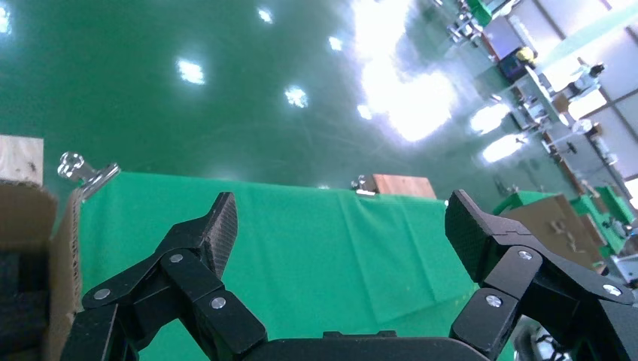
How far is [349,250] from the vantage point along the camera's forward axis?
30.80 inches

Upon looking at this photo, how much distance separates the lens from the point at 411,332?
80.6 cm

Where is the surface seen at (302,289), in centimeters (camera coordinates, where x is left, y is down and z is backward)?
(3.5, 20.8, -64.5)

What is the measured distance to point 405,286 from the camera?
0.866 metres

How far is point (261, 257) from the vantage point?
2.004 feet

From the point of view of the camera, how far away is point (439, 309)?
3.033 feet

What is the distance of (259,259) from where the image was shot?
0.605 metres

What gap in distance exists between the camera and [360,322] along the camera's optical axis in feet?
2.339

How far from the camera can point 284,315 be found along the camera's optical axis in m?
0.598

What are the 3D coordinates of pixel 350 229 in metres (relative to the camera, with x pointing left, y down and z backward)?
(-0.077, 0.110, -0.815)

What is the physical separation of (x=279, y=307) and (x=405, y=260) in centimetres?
44.3

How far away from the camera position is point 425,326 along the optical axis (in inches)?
33.67

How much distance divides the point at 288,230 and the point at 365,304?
253 mm

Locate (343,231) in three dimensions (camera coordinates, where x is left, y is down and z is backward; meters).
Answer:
(-0.057, 0.113, -0.794)

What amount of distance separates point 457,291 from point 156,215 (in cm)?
90.5

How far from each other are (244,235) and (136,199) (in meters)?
0.188

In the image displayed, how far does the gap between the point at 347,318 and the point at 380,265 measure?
0.185m

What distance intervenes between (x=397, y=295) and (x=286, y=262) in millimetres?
347
